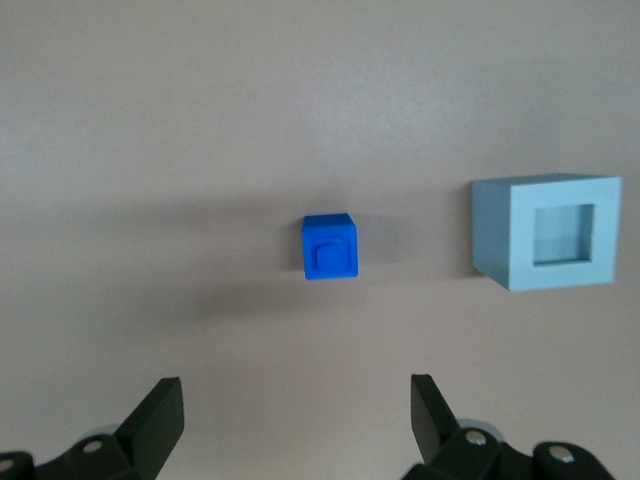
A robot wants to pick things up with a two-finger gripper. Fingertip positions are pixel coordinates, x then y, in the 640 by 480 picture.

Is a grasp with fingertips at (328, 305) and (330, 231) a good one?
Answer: No

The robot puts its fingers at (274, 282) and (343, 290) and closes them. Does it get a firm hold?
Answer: No

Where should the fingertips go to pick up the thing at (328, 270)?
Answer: [[291, 247], [365, 244]]

